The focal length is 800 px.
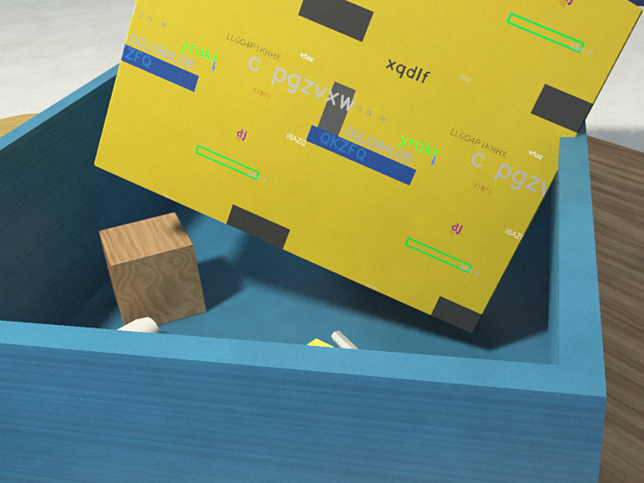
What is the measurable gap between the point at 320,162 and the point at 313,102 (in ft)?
0.097

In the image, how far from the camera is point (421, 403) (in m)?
0.221

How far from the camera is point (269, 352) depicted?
0.235 m

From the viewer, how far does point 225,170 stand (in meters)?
0.402

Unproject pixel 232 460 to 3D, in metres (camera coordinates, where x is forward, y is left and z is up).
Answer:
(0.252, 0.028, -0.069)

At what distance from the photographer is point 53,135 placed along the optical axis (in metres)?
0.456

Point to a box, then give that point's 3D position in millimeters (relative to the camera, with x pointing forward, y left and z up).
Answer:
(365,124), at (378, -21, 55)

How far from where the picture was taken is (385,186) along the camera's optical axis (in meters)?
0.386

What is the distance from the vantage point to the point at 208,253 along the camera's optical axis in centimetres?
54.0

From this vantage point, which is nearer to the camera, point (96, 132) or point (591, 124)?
point (96, 132)

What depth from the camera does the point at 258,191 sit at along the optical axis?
0.402 metres

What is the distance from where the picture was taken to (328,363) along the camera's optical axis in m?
0.228

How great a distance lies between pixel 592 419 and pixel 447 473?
0.046 metres

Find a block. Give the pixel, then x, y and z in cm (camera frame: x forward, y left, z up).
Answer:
(154, 270), at (45.1, 9.5, -1.6)

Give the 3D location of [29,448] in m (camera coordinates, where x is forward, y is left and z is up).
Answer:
(0.274, 0.100, -0.071)

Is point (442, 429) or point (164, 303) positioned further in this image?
point (164, 303)

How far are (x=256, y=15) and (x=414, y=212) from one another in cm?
11.9

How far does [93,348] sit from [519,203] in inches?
8.43

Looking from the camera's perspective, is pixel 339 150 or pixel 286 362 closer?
pixel 286 362
